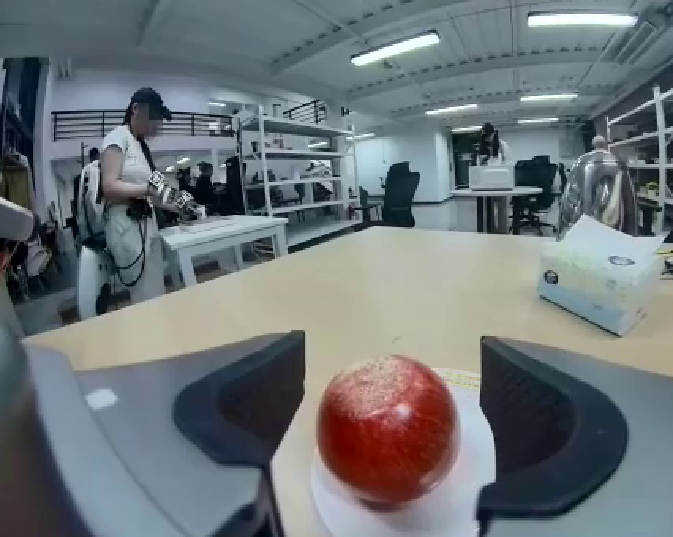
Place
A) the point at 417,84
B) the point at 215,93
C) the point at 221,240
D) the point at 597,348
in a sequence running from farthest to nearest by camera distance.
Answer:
the point at 215,93, the point at 417,84, the point at 221,240, the point at 597,348

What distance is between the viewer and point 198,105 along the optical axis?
5708 mm

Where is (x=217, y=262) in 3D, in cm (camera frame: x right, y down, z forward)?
(-143.4, -3.3, 286.4)

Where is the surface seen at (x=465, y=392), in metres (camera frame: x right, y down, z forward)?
(0.095, 0.103, 0.166)

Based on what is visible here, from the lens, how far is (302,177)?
365.9 centimetres

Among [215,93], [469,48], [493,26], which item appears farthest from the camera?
[215,93]

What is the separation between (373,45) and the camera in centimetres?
235.0

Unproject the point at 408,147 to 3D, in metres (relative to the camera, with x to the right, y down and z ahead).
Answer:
(1.542, -2.690, 4.691)

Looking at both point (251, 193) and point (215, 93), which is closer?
point (251, 193)

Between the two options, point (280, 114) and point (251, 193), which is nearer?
point (280, 114)

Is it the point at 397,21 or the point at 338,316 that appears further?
the point at 397,21

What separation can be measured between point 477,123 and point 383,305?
5.48 m

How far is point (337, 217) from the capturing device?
4.74 m

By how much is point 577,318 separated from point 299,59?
3809mm

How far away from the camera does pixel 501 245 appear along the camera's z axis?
46.8 centimetres

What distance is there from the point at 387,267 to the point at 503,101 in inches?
213.52

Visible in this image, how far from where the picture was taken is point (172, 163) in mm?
6340

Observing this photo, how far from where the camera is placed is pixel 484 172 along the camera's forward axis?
1.87m

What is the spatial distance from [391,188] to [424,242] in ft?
6.82

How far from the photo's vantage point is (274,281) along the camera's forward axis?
48.6 centimetres

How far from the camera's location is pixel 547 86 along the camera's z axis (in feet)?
8.69

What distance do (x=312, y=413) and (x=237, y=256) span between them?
189.5 cm

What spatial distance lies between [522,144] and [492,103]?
3.653 ft
